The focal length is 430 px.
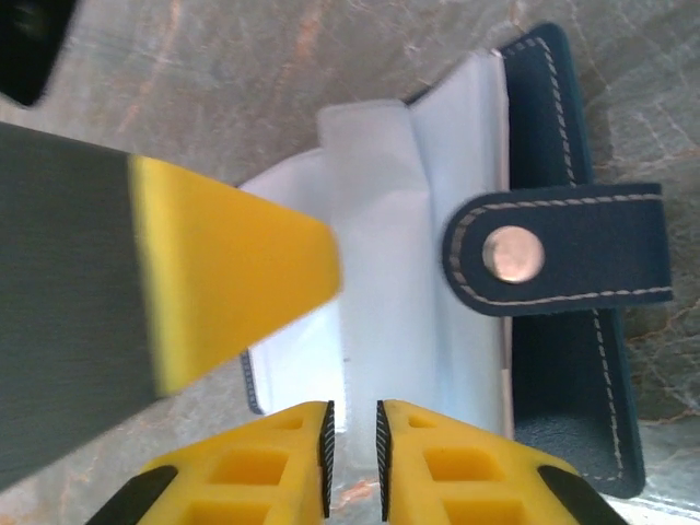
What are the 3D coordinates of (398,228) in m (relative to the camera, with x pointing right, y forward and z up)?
(0.013, 0.123, 0.009)

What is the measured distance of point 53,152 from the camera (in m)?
0.060

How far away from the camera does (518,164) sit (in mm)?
100

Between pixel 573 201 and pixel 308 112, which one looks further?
pixel 308 112

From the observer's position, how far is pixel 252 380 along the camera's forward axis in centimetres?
19.2

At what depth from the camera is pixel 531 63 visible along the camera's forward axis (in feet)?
0.320

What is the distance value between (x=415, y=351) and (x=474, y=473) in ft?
0.178

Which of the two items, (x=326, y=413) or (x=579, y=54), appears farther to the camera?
(x=579, y=54)

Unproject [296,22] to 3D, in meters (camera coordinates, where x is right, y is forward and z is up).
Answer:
(-0.023, 0.171, 0.095)

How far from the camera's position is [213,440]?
7.1cm

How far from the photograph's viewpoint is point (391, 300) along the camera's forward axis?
0.413 feet

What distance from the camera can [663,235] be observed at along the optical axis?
8.5 centimetres

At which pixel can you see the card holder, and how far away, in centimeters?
[574, 328], 9.8 centimeters

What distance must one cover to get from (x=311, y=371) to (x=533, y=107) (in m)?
0.115

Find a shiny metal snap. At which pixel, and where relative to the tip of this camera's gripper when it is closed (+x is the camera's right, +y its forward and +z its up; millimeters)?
(513,254), offset (32, -6, 36)

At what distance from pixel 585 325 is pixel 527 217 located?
1.26 inches

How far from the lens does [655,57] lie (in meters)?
0.096

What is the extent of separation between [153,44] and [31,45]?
152mm
